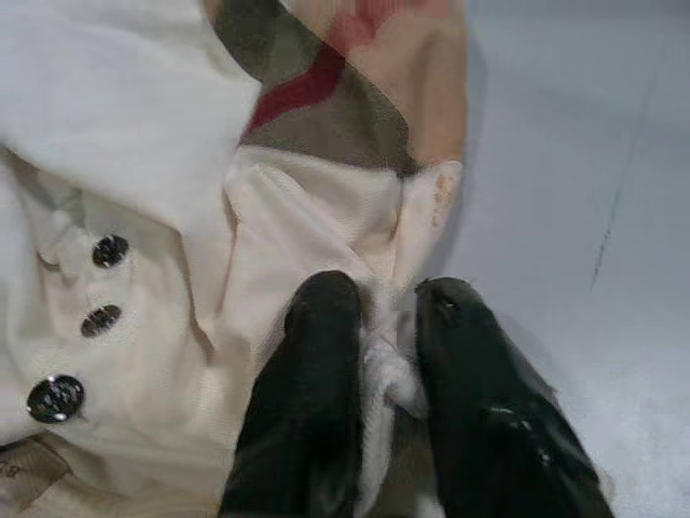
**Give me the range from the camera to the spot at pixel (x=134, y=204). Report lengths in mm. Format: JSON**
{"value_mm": 111}

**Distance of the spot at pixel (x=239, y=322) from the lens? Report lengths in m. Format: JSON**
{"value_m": 0.100}

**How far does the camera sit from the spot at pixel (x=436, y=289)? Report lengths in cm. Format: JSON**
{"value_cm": 9.3}

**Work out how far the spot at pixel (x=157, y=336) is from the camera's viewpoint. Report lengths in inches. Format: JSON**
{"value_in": 4.2}

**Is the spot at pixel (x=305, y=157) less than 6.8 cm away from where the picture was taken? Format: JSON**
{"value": false}

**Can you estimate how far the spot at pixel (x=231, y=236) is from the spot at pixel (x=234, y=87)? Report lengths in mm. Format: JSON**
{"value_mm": 67}

